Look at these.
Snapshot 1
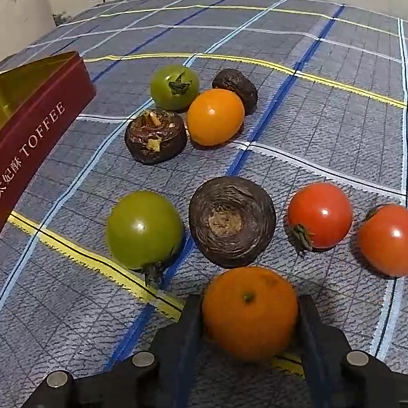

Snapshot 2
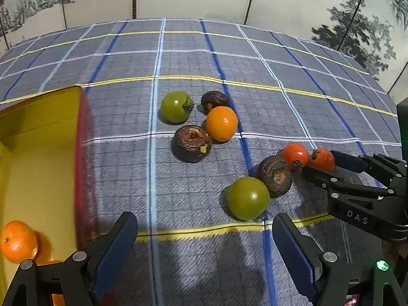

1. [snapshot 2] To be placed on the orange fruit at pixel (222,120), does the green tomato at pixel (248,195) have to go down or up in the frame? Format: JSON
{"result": "up"}
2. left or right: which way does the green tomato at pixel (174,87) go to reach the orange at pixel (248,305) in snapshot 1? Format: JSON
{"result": "right"}
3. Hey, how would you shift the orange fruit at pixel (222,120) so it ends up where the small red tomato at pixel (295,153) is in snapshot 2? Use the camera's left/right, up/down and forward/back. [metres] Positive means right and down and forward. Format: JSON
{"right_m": 0.079, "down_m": 0.034, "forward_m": -0.006}
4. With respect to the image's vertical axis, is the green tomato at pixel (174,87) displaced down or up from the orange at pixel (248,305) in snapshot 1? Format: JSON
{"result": "up"}
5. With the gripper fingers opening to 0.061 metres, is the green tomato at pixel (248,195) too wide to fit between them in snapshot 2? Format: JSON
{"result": false}
